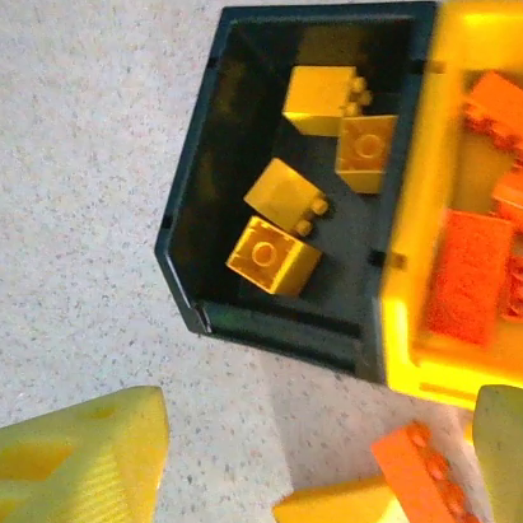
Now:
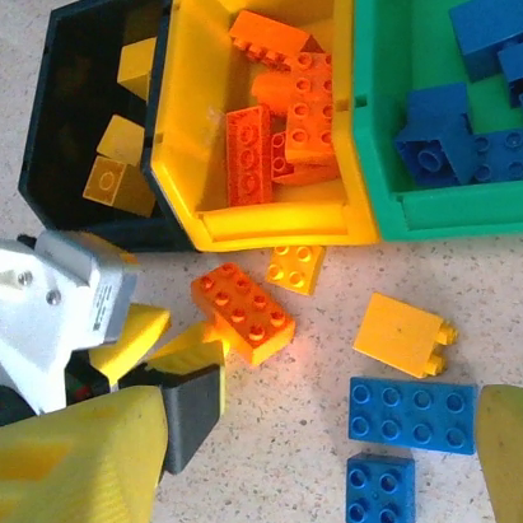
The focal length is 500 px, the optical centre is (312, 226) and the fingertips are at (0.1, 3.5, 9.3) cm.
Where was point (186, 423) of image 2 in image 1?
out of view
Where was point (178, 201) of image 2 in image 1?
[398, 341]
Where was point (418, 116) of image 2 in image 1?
out of view
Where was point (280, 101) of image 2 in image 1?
out of view
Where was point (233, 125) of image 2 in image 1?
[455, 227]
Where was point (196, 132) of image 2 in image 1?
[429, 244]
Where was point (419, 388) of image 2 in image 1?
out of view
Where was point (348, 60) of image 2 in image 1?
out of view
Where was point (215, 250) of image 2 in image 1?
[412, 394]
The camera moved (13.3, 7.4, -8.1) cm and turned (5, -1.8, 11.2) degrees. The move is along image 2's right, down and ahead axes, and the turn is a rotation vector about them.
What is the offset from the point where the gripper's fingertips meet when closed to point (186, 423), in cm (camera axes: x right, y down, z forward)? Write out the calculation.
In image 1: out of view, so can't triangulate
Estimated depth ≈ 24.2 cm
Right of the camera = (x − centre x) × depth / focal length = (186 − 312) × 24.2 / 500 = -6.1 cm
Down from the camera = (y − centre y) × depth / focal length = (423 − 226) × 24.2 / 500 = 9.5 cm
Offset = (right, down, depth) − fingertips = (-6.1, 9.5, 24.2) − (0.1, 3.5, 9.3) = (-6.2, 6.0, 14.9) cm
Between the fingers? no
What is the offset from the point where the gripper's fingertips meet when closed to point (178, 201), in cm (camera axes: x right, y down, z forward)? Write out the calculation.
In image 1: (398, 341)
Lens distortion: small
With the camera's turn undone = (398, 341) rotated by (-5, 1.8, -11.2) degrees = (442, 367)
Parallax in x = 442 − 178 = 264 px
Pixels from centre = 442 − 312 = 130 px
Depth = (focal length × move right − pixels from centre × move ahead) / parallax = (500 × 13.3 − 130 × (-8.1)) / 264 = (6650 − (-1053)) / 264 = 7703 / 264 = 29.2 cm
Right of the camera = (x − centre x) × depth / focal length = (178 − 312) × 29.2 / 500 = -7.8 cm
Down from the camera = (y − centre y) × depth / focal length = (201 − 226) × 29.2 / 500 = -1.5 cm
Offset = (right, down, depth) − fingertips = (-7.8, -1.5, 29.2) − (0.1, 3.5, 9.3) = (-7.9, -5.0, 19.9) cm
Between the fingers? no
